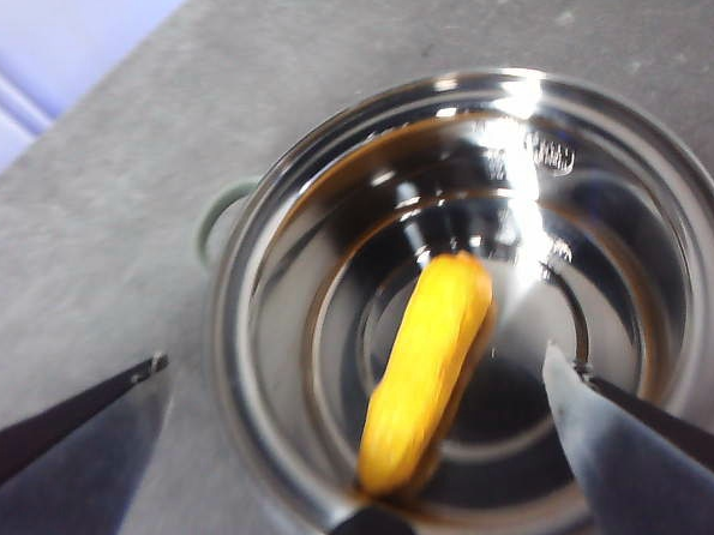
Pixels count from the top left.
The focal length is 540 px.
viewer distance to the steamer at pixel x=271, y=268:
299 mm
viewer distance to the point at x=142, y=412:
113 mm
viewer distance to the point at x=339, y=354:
339 mm
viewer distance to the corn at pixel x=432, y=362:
279 mm
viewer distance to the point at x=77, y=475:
93 mm
